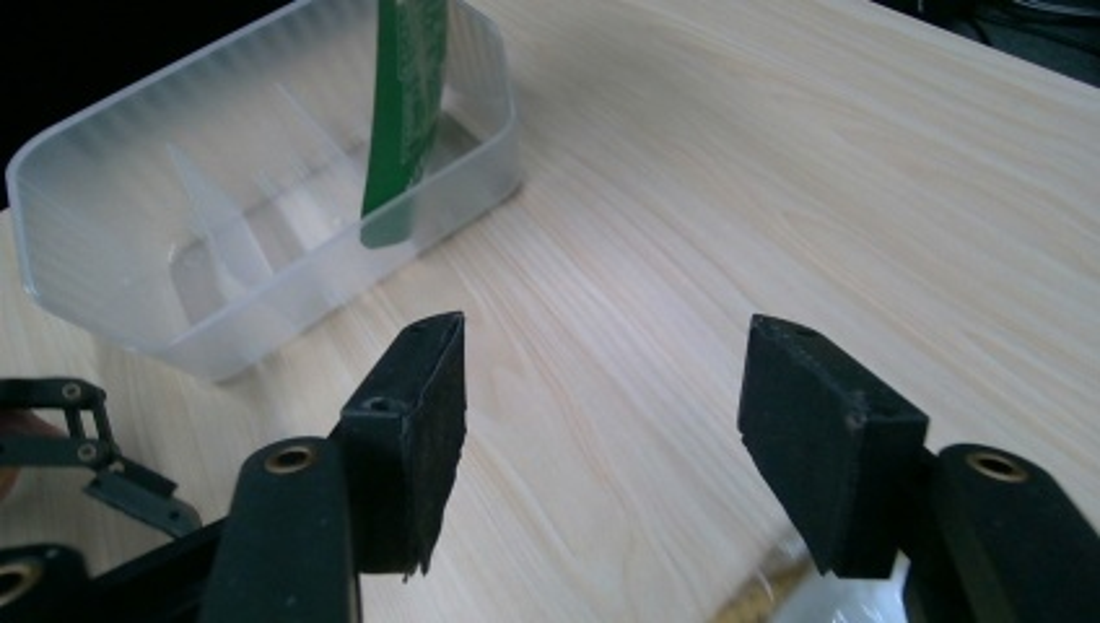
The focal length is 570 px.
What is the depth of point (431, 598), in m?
0.226
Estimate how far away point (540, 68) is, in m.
0.408
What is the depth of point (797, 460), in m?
0.082
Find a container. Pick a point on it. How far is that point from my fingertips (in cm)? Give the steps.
Where the fingertips would meet: pixel (594, 344), depth ≈ 11.2 cm
Container: pixel (185, 190), depth ≈ 34.7 cm
Ahead = object depth − fingertip depth = 34.7 − 11.2 = 23.5 cm
Right of the fingertips ≈ -23.4 cm
Down from the fingertips ≈ -8.1 cm
Straight-line distance = √(ahead² + right² + down²) = √(23.5² + (-23.4)² + (-8.1)²) = 34.1 cm
